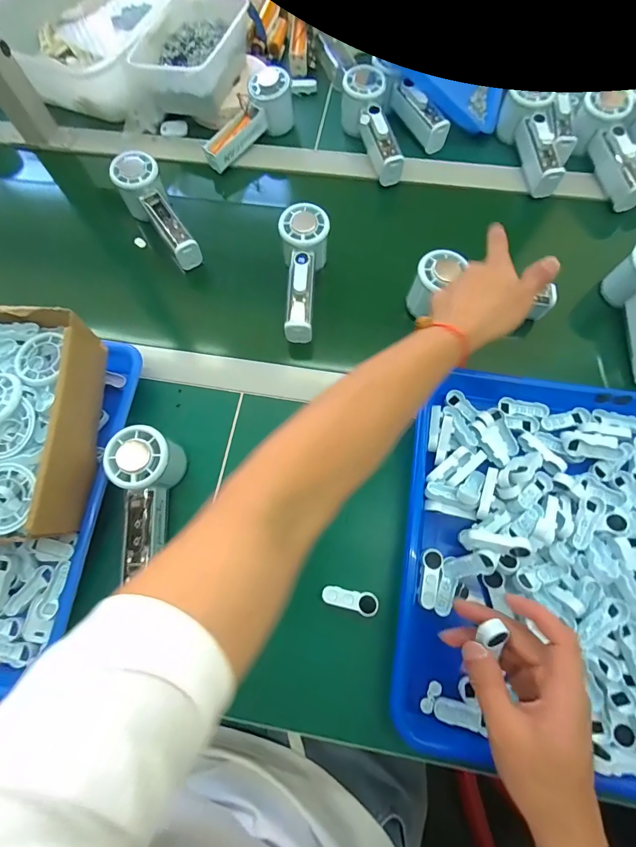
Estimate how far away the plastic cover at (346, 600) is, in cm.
34.4
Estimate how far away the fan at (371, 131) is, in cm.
52.3
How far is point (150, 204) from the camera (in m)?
0.455
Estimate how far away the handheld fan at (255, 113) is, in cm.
53.2
